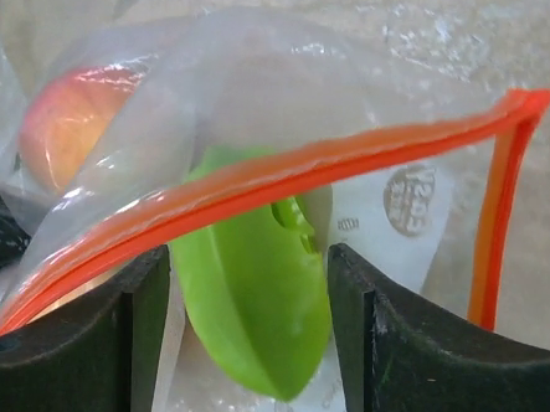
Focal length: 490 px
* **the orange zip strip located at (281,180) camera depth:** 15.2 centimetres
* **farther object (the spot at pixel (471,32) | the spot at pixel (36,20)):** The spot at pixel (36,20)
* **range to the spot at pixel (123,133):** 20.0 centimetres
